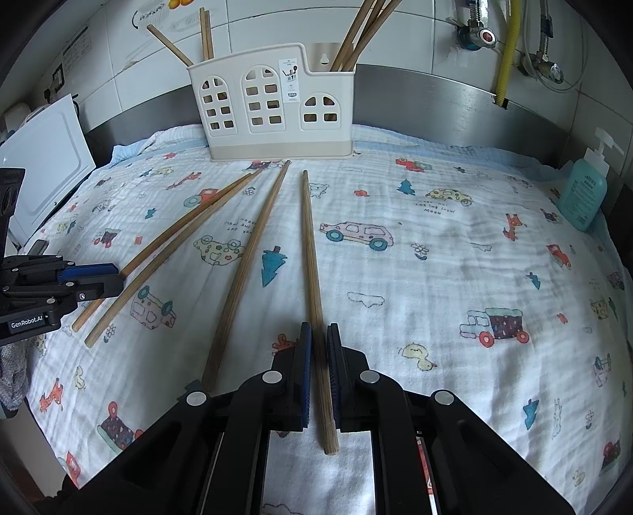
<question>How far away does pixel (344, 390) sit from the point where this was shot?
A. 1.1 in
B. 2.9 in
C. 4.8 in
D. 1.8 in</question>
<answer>B. 2.9 in</answer>
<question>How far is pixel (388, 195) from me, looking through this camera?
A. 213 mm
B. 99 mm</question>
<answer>A. 213 mm</answer>
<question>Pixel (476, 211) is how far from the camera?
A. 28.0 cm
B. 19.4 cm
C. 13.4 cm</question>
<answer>B. 19.4 cm</answer>
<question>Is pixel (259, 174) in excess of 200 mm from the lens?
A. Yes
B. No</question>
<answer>A. Yes</answer>
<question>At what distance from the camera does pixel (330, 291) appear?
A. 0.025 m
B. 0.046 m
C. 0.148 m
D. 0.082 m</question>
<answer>C. 0.148 m</answer>
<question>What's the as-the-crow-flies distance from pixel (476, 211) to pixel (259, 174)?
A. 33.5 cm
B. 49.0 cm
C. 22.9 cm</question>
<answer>C. 22.9 cm</answer>
